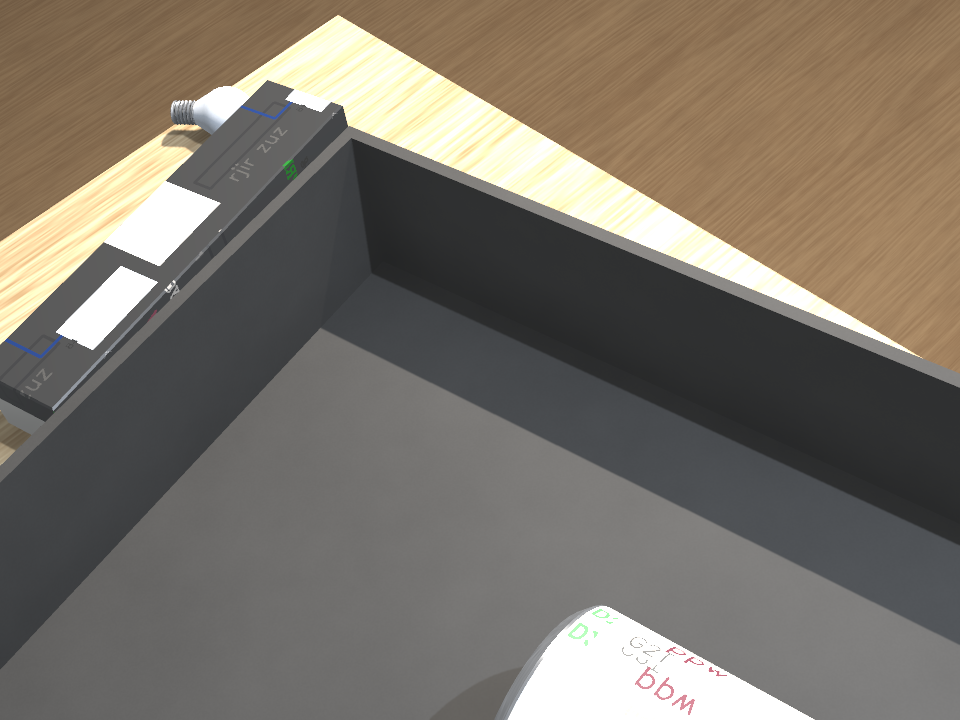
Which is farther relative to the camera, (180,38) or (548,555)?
(180,38)

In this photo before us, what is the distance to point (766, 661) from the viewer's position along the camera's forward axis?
460mm

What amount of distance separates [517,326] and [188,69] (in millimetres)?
1287

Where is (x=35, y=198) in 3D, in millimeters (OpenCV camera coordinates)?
(-527, -191, 1622)

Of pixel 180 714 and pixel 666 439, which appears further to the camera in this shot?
pixel 666 439

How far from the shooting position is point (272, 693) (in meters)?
0.475

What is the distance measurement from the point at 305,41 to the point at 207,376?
250mm

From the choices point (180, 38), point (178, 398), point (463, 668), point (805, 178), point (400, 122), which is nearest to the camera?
point (463, 668)

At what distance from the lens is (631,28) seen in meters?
1.686

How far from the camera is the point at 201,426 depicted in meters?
0.537

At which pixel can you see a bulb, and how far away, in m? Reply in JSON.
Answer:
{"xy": [208, 108], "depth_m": 0.649}

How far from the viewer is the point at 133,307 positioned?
21.75 inches

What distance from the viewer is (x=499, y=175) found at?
0.628 m

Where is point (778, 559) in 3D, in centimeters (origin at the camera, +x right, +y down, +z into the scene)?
(10.6, 7.1, 48.4)

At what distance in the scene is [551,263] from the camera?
522mm

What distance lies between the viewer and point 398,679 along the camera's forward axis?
0.473m

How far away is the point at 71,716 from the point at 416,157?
24.1 centimetres

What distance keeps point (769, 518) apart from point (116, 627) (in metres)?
0.241
